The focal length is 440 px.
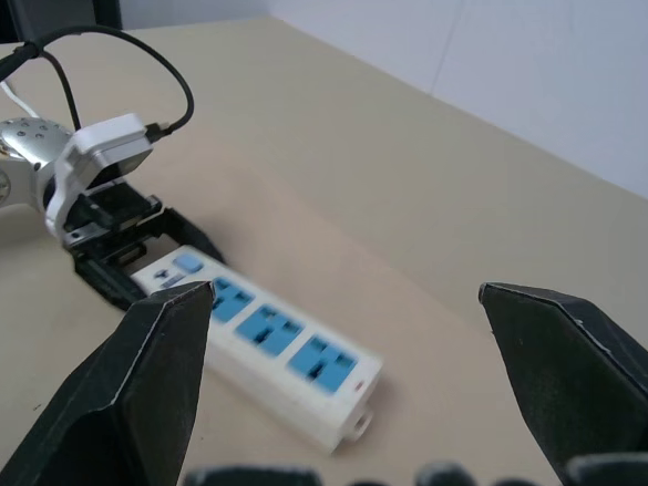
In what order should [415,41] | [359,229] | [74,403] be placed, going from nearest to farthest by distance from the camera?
[74,403]
[359,229]
[415,41]

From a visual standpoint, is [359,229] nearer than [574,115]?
Yes

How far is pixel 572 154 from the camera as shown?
643mm

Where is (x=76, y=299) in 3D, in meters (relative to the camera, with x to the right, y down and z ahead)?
(-0.176, 0.040, 0.305)

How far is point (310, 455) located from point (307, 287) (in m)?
0.136

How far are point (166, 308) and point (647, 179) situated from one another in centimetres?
70.1

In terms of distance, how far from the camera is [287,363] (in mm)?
265

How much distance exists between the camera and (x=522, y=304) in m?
0.087

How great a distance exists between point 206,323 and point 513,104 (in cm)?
69.3

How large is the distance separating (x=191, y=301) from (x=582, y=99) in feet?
2.250

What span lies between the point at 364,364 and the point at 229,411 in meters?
0.088

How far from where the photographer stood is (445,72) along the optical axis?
0.724m

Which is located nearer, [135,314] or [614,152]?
[135,314]

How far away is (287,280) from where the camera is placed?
1.170 ft

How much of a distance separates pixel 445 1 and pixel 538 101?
0.213 meters

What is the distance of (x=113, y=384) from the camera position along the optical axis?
59 millimetres

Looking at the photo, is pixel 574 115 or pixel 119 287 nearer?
pixel 119 287

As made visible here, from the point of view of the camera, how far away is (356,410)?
259 millimetres

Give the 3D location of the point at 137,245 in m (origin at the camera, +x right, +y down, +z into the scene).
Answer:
(-0.143, 0.002, 0.331)

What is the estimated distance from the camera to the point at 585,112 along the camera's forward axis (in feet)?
2.019

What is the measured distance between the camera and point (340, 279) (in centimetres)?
37.1

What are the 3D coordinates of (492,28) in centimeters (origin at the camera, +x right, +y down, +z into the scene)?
(25.1, -32.0, 65.6)

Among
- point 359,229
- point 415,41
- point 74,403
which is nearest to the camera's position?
point 74,403
